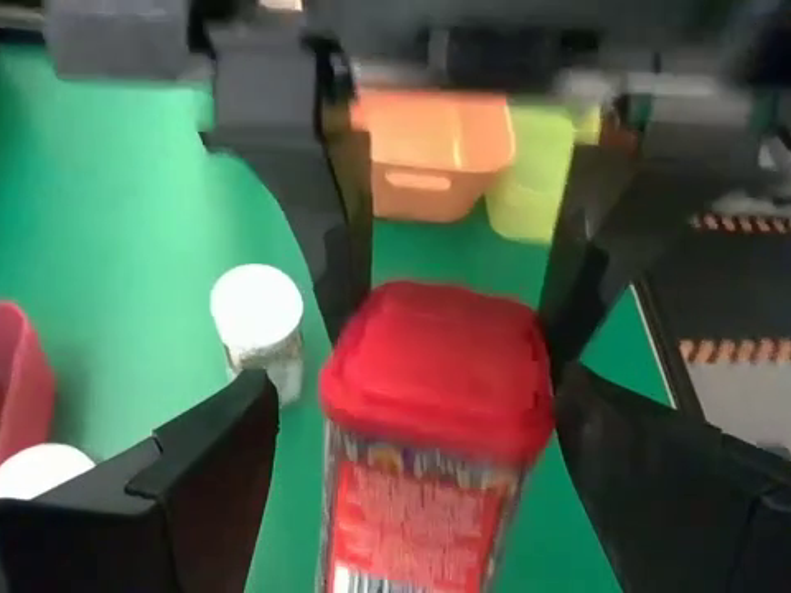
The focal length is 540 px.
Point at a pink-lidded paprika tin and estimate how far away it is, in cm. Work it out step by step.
Pixel: (435, 384)
Edges: (327, 436), (548, 440)
Size in pixels = √((548 − 327)² + (440 − 436)²) = 221 px
Physical size ≈ 4.2 cm
Distance = focal length × physical size / size in pixels = 540 × 4.2 / 221 = 10.3 cm
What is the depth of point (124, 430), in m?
0.338
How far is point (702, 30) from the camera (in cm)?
10.1
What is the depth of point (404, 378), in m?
0.107
